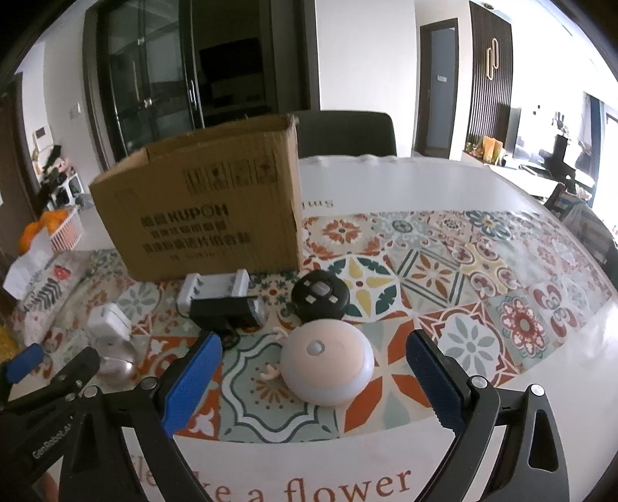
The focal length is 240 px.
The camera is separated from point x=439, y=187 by four hundred thirty-five millimetres.
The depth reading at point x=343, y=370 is one hundred fifty millimetres.
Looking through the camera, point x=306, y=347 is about one hundred sixty-three millimetres away.
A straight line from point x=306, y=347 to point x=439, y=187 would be four hundred forty-seven millimetres long.
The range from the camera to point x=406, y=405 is one hundred fifty-two millimetres.
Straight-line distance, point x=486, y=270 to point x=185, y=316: three hundred sixty-seven millimetres.
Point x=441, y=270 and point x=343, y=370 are one hundred eighty-three millimetres apart.
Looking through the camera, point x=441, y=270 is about two hundred fifty-six millimetres away.
